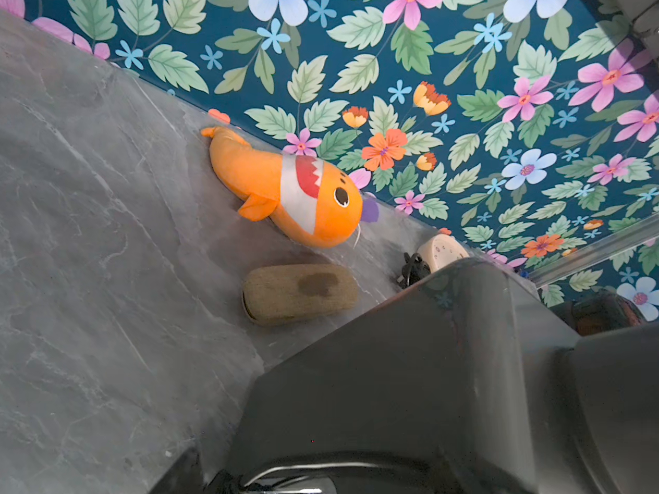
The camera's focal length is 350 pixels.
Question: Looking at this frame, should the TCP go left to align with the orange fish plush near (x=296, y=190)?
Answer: yes

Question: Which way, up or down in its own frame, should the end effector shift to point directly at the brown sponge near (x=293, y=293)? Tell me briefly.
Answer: You'd move down.

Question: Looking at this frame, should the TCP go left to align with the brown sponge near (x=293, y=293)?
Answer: yes

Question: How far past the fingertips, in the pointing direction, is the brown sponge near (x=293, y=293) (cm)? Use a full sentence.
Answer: Along the tool axis, the brown sponge near (x=293, y=293) sits beyond the tool tip by 27.9 cm.

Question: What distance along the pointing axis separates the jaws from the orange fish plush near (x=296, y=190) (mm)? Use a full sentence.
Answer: Along the gripper's pointing direction, the orange fish plush near (x=296, y=190) lies ahead of the fingertips by 338 mm.

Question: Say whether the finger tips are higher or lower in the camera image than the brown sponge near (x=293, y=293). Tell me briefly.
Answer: The finger tips are lower in the camera image.

